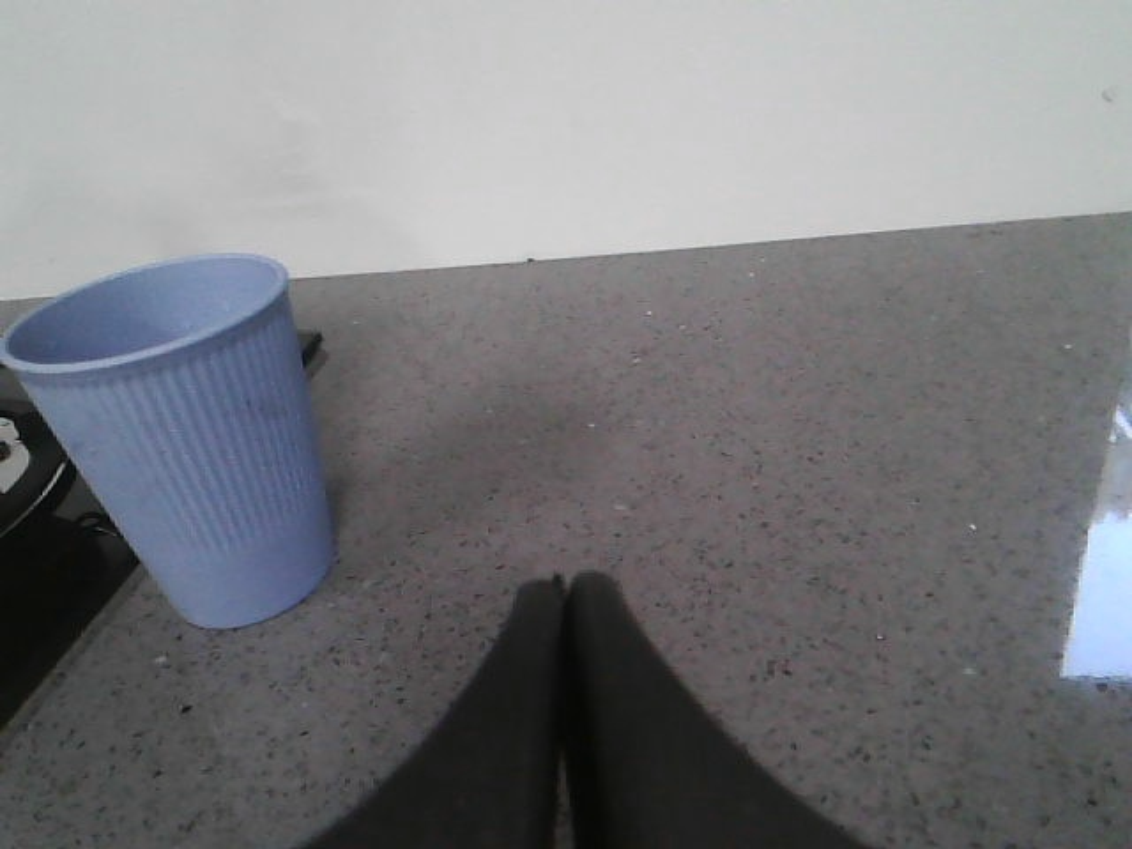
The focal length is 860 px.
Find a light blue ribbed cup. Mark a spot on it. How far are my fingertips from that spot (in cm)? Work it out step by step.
Where the fingertips would meet: at (577, 641), depth ≈ 11.7 cm
Light blue ribbed cup: at (163, 370), depth ≈ 23.2 cm
Ahead = object depth - fingertip depth = 23.2 - 11.7 = 11.5 cm
Right of the fingertips ≈ -11.0 cm
Down from the fingertips ≈ -4.1 cm
Total distance = √(ahead² + right² + down²) = √(11.5² + (-11.0)² + (-4.1)²) = 16.4 cm
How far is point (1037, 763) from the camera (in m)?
0.21
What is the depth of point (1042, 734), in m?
0.22
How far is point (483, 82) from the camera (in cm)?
51.2
